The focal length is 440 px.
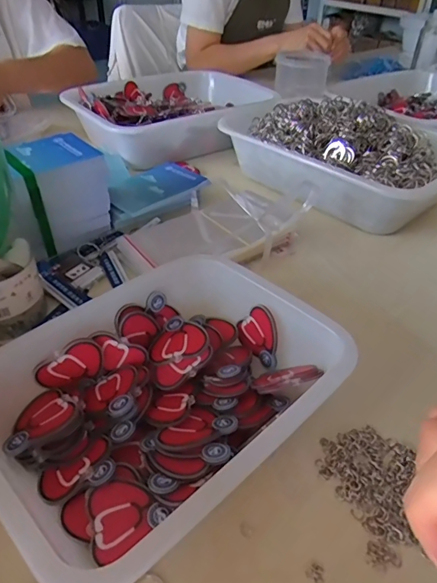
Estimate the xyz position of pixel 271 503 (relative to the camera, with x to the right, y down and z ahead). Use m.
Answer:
(0.036, 0.144, 0.296)

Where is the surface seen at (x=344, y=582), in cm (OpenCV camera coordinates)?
(7.5, 17.3, 26.0)

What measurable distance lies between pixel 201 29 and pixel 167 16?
518 mm

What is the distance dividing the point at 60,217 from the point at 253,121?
1.196 ft

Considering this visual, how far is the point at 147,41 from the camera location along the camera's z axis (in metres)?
1.448

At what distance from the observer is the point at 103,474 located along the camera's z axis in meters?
0.283

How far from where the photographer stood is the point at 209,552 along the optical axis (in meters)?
0.272

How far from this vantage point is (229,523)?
28.4cm

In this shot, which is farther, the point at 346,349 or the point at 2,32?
the point at 2,32

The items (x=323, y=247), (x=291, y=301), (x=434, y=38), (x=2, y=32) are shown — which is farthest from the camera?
(x=434, y=38)

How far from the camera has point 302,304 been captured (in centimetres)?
35.8

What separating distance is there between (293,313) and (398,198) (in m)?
0.229

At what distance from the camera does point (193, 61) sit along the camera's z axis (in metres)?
1.164

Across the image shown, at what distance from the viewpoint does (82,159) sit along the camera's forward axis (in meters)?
0.470

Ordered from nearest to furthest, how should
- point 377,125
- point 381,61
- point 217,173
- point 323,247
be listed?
point 323,247 → point 377,125 → point 217,173 → point 381,61

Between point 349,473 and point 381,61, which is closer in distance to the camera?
point 349,473

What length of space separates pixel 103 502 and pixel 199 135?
56.7cm

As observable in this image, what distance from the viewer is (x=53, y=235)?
48.7 centimetres

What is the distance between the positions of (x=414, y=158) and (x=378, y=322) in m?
0.287

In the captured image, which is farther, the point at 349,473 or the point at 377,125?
the point at 377,125

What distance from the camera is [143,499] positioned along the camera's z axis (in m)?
0.275

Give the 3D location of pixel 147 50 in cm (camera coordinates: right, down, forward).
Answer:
(-23.8, -80.4, 145.5)

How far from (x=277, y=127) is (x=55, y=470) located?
525 mm
